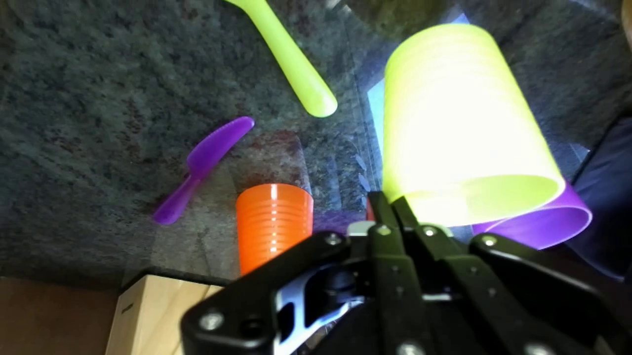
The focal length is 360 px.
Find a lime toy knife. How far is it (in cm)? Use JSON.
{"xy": [291, 61], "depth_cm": 21.7}
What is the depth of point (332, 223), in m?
0.41
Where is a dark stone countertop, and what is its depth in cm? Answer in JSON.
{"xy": [98, 94], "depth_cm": 23.5}
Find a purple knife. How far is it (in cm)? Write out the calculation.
Location: (205, 157)
Endpoints: (187, 156), (208, 173)
Apparent size = √((208 - 187)² + (173 - 156)²) = 27 px
Real size ≈ 2.3 cm
Depth = focal length × real size / apparent size = 360 × 2.3 / 27 = 30.7 cm
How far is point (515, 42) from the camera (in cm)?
22.5
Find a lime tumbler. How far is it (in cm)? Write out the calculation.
Location: (459, 113)
Endpoints: (383, 164), (524, 98)
Apparent size = √((524 - 383)² + (164 - 98)²) = 156 px
Real size ≈ 6.5 cm
Depth = focal length × real size / apparent size = 360 × 6.5 / 156 = 15.0 cm
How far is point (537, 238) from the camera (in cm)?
27.4
